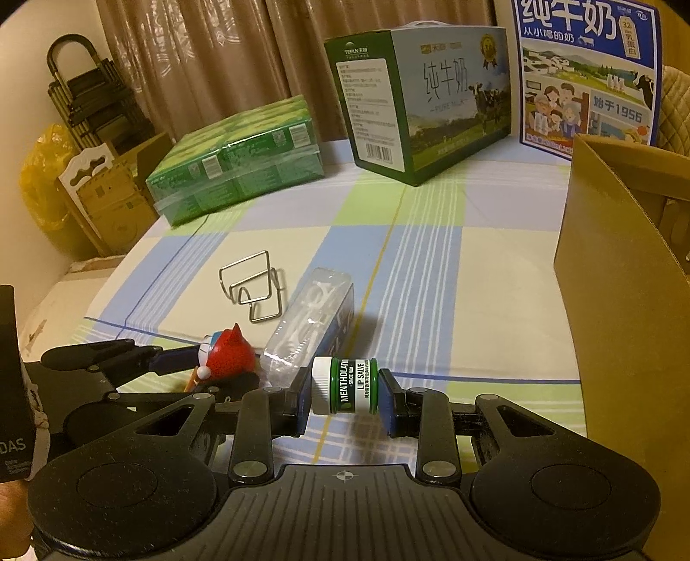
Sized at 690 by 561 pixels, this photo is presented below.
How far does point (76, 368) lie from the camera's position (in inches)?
6.00

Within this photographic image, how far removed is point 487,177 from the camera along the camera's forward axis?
1.235 ft

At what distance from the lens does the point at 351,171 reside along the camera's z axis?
456 mm

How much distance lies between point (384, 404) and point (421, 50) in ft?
1.212

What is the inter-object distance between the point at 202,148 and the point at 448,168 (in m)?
0.364

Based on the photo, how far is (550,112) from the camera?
1.153 feet

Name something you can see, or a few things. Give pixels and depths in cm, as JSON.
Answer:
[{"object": "lip salve jar", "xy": [345, 385], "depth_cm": 13.3}]

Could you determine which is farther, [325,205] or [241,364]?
[325,205]

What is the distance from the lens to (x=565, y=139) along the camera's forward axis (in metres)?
0.360

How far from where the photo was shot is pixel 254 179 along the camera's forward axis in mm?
436

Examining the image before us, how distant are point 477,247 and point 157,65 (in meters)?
1.826

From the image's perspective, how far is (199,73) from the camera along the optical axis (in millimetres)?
1165

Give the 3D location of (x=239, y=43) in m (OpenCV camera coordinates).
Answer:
(-0.468, -1.136, 1.050)

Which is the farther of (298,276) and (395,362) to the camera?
(298,276)

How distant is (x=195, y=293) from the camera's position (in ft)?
1.112

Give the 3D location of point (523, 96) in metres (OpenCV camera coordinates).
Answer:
(0.277, -0.313, 0.372)

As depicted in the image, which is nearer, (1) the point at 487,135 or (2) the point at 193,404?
(2) the point at 193,404

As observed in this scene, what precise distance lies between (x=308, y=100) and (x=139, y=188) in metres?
0.759
